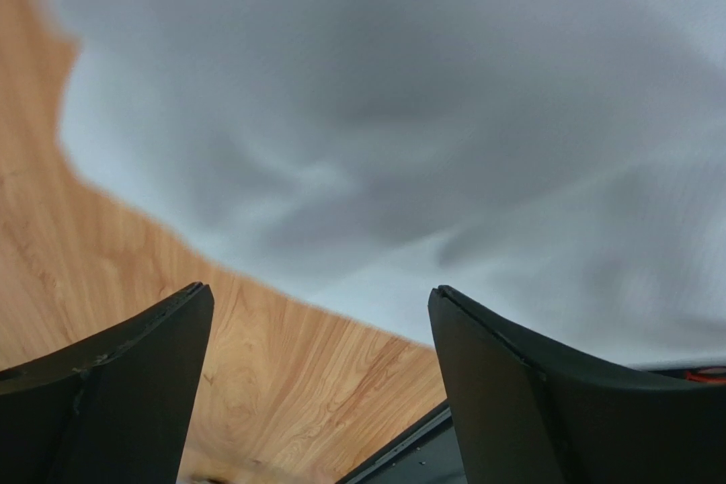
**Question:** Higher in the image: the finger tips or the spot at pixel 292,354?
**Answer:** the finger tips

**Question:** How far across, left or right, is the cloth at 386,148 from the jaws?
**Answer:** 3.2 cm right

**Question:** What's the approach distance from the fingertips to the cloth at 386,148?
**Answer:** 7.9 cm

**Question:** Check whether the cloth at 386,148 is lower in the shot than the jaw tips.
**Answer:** no

